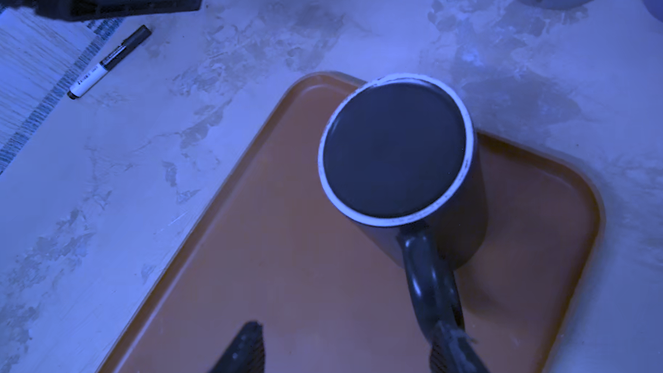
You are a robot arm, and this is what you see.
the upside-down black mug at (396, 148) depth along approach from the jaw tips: 99 millimeters
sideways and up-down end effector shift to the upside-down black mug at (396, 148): right: 26 millimeters / up: 1 millimeter
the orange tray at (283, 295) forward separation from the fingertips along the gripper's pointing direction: 134 millimeters
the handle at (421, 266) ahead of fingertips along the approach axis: 59 millimeters
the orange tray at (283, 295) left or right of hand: left
